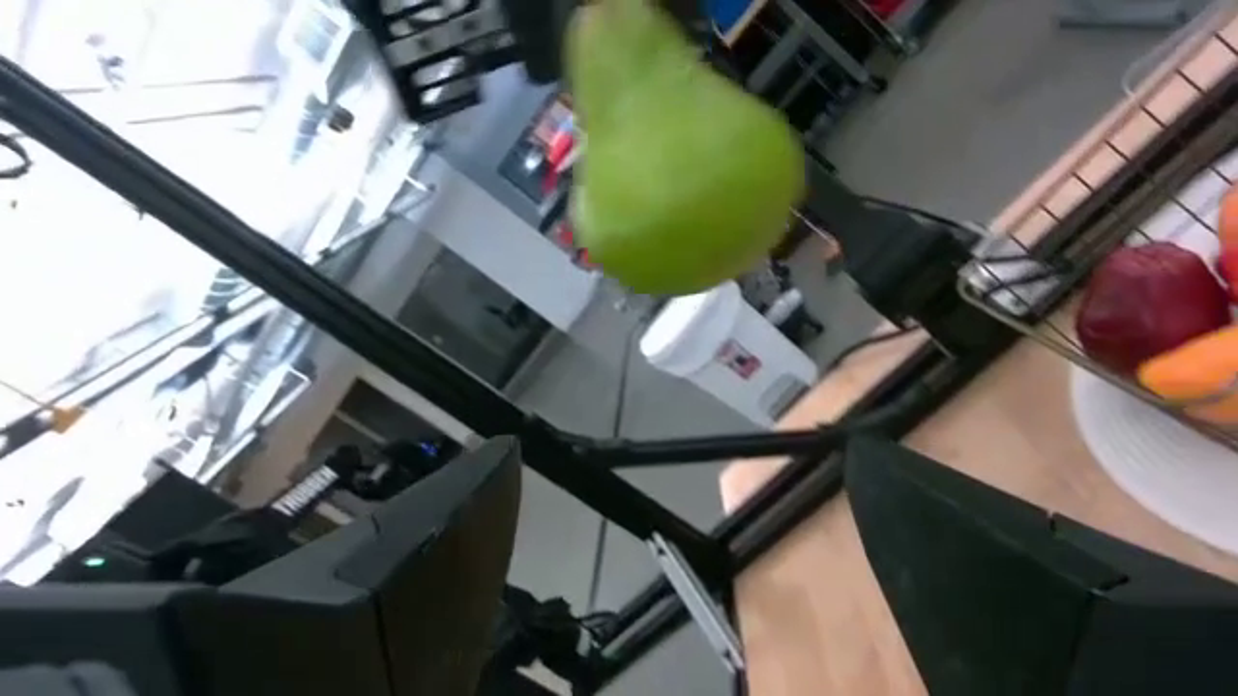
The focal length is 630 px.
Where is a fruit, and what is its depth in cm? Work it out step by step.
Position in the image: (689, 173)
Opposite edges: (586, 149), (798, 140)
Size in pixels = √((798 - 586)² + (149 - 140)²) = 212 px
Real size ≈ 5.8 cm
Distance = focal length × real size / size in pixels = 630 × 5.8 / 212 = 17.2 cm
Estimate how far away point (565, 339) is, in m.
5.628
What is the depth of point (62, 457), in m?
3.769
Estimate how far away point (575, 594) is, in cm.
290.9
